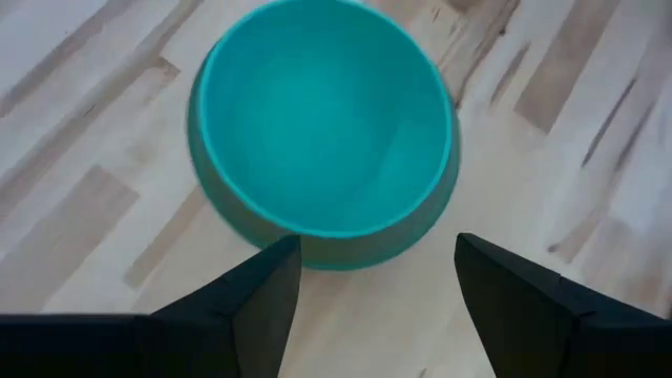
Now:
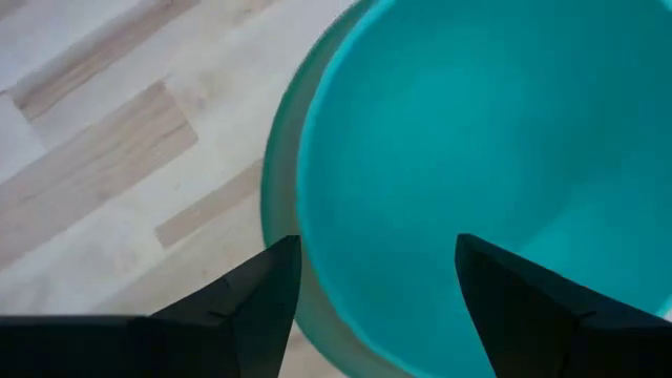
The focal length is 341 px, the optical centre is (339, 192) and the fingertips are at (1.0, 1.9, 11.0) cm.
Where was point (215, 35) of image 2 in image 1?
[130, 118]
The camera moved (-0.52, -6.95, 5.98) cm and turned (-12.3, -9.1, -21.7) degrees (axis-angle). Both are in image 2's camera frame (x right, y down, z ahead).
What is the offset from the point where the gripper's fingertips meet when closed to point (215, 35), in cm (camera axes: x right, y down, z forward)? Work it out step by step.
In image 1: (130, 118)
Lens distortion: small
Without the rotation = (130, 118) rotated by (12.3, 9.1, 21.7) degrees = (237, -19)
Parallax in y = -19 - 35 = -54 px
Pixels from centre = -19 - 192 = -211 px
Depth = (focal length × move down - pixels from centre × move ahead) / parallax = (341 × (-6.95) - (-211) × 5.98) / (-54) = (-2369.95 - (-1261.78)) / (-54) = -1108.17 / (-54) = 20.5 cm
Right of the camera = (x - centre x) × depth / focal length = (215 - 339) × 20.5 / 341 = -7.5 cm
Down from the camera = (y - centre y) × depth / focal length = (35 - 192) × 20.5 / 341 = -9.4 cm
From the fingertips = (right, down, depth) - fingertips = (-7.5, -9.4, 20.5) - (1.0, 1.9, 11.0) = (-8.5, -11.3, 9.5) cm
Between the fingers? no
